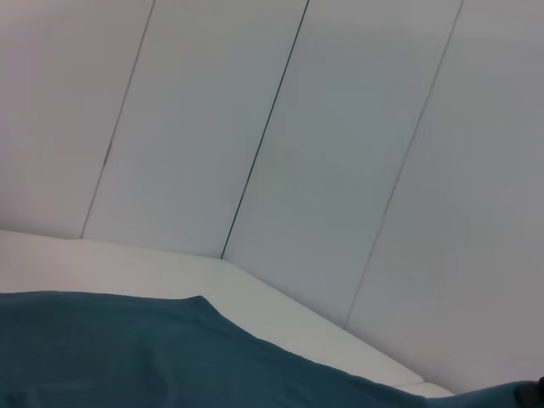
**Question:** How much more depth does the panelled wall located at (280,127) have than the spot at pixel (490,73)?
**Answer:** 12.0 inches.

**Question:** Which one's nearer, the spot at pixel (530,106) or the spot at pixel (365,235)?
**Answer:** The spot at pixel (530,106).

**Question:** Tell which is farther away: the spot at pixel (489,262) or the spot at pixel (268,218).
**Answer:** The spot at pixel (268,218).

